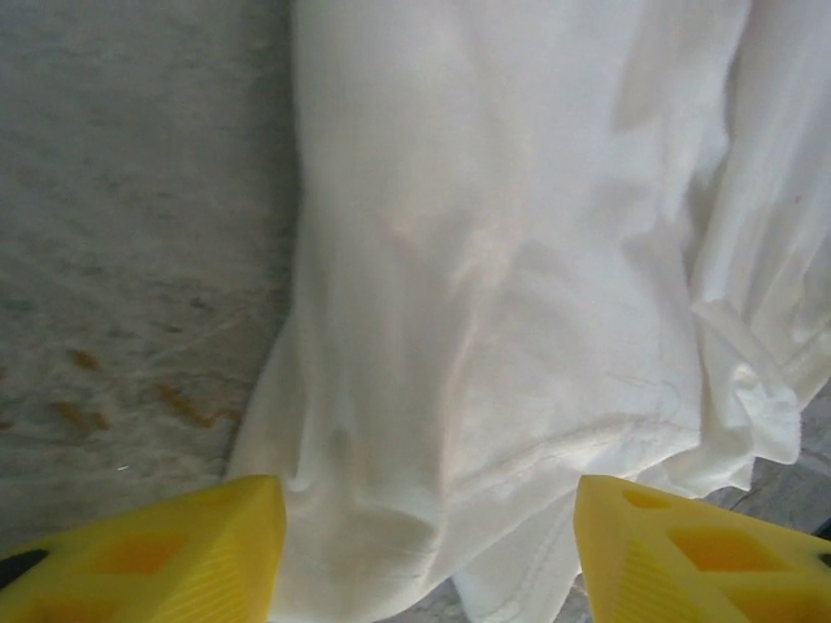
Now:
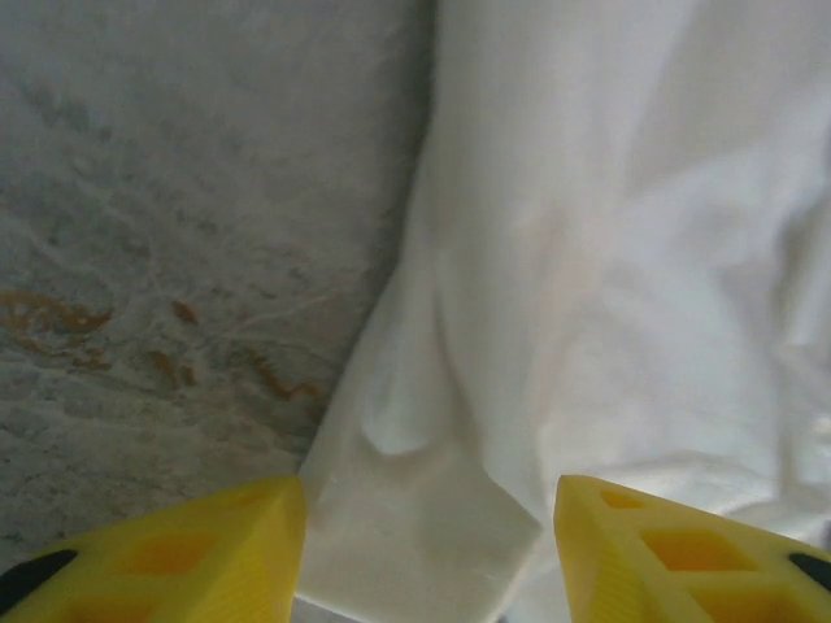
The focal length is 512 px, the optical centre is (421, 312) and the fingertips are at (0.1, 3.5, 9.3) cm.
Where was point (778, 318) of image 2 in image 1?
[692, 279]
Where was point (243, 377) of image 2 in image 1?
[158, 412]
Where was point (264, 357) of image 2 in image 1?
[177, 390]
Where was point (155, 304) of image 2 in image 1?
[49, 356]
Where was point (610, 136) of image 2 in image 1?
[502, 130]
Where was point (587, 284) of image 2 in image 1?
[500, 274]
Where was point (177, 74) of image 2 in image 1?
[31, 119]
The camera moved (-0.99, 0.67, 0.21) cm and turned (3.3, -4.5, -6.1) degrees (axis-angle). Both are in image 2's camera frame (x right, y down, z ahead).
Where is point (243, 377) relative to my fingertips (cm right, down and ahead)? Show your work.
Same point in image 1: (158, 412)
Lens distortion: small
Corrected for the turn = (158, 412) rotated by (-3.3, 4.5, 6.1) degrees = (194, 413)
Disparity in x = 194 - 243 = -49 px
Pixels from centre = 194 - 421 = -227 px
Depth = (focal length · move right - pixels from centre · move ahead) / disparity = (512 · (-0.99) - (-227) · 0.21) / (-49) = (-506.88 - (-47.67)) / (-49) = -459.21 / (-49) = 9.4 cm
Right of the camera = (x - centre x) · depth / focal length = (243 - 421) · 9.4 / 512 = -3.3 cm
Down from the camera = (y - centre y) · depth / focal length = (377 - 312) · 9.4 / 512 = 1.2 cm
From the fingertips = (right, down, depth) - fingertips = (-3.3, 1.2, 9.4) - (0.1, 3.5, 9.3) = (-3.4, -2.3, 0.1) cm
Between the fingers? no
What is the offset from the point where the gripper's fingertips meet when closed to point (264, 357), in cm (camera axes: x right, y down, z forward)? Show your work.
Same point in image 1: (177, 390)
Lens distortion: small
Corrected for the turn = (177, 390) rotated by (-3.3, 4.5, 6.1) degrees = (215, 394)
Disparity in x = 215 - 264 = -49 px
Pixels from centre = 215 - 421 = -206 px
Depth = (focal length · move right - pixels from centre · move ahead) / disparity = (512 · (-0.99) - (-206) · 0.21) / (-49) = (-506.88 - (-43.26)) / (-49) = -463.62 / (-49) = 9.5 cm
Right of the camera = (x - centre x) · depth / focal length = (264 - 421) · 9.5 / 512 = -2.9 cm
Down from the camera = (y - centre y) · depth / focal length = (357 - 312) · 9.5 / 512 = 0.8 cm
From the fingertips = (right, down, depth) - fingertips = (-2.9, 0.8, 9.5) - (0.1, 3.5, 9.3) = (-3.0, -2.7, 0.2) cm
Between the fingers? no
